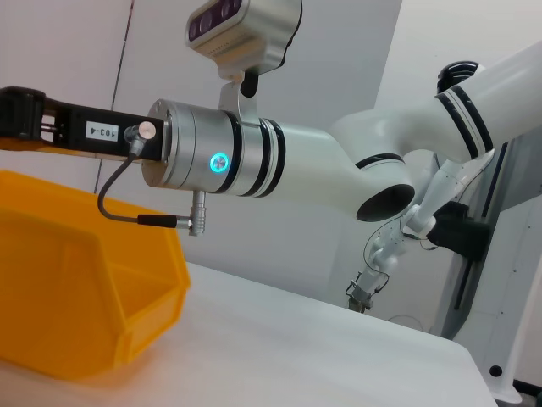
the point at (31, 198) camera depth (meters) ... 0.498
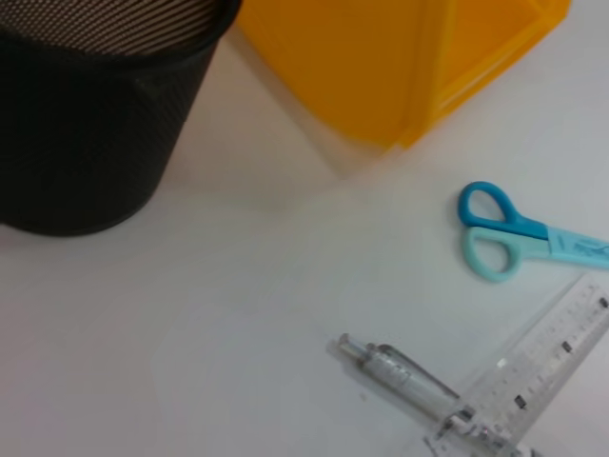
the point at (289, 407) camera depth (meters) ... 0.221
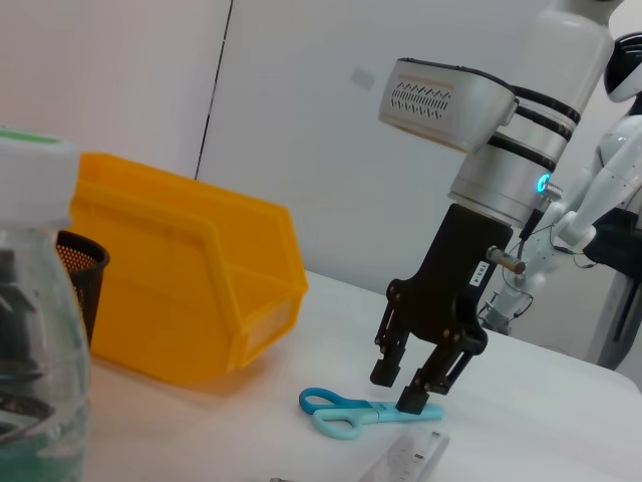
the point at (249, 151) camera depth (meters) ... 0.829
